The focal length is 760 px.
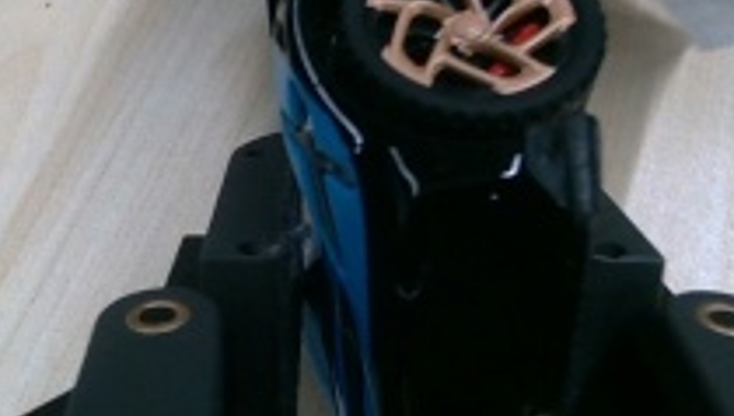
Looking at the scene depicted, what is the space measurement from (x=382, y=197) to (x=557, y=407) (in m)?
0.029

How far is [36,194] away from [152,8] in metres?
0.046

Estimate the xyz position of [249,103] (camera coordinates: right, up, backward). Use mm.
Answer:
(-22, 20, -139)

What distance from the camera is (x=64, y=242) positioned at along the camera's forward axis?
125 millimetres

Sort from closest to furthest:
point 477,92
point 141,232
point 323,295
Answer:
point 477,92, point 323,295, point 141,232

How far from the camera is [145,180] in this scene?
0.131 meters

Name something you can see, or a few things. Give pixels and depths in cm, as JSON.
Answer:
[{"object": "copper-spoked wheel", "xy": [459, 40], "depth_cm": 5.7}]

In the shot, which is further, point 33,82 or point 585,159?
point 33,82

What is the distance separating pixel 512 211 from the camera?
0.061 m

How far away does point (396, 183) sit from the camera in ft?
0.200

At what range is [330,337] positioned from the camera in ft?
0.261

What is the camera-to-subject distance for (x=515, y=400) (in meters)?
0.074

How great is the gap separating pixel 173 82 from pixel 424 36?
0.095m

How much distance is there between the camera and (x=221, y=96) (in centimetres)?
14.0

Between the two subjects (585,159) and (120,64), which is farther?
(120,64)

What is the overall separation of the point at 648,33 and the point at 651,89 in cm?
1.4

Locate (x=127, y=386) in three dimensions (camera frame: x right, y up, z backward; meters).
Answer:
(-0.019, -0.014, -0.061)

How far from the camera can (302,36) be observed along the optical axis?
0.216 feet
